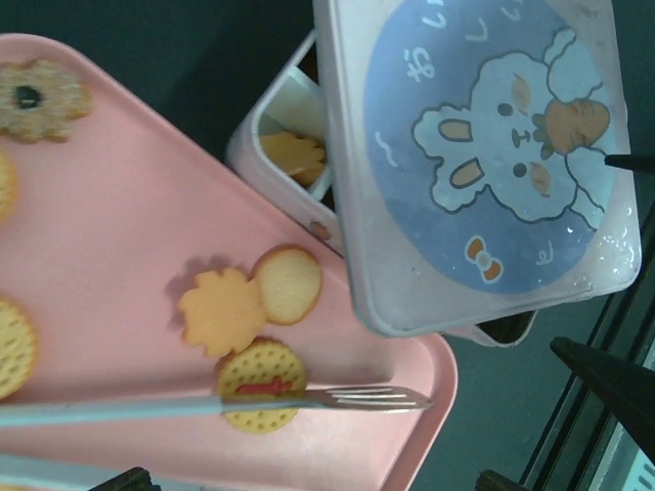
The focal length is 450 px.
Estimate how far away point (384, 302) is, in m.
0.19
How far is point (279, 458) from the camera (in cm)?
24.1
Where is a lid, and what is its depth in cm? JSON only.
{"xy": [474, 94], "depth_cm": 22.1}
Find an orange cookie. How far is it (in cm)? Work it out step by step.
Location: (221, 307)
Opposite edges: (214, 271), (229, 352)
Size in the image = √((229 − 214)² + (352 − 271)²) = 82 px
Actual size ≈ 4.1 cm
Depth = focal length × actual size ÷ size in the image = 450 × 4.1 ÷ 82 = 22.5 cm
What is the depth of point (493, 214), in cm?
22.3
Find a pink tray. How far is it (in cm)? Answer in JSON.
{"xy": [136, 214], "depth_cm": 21.8}
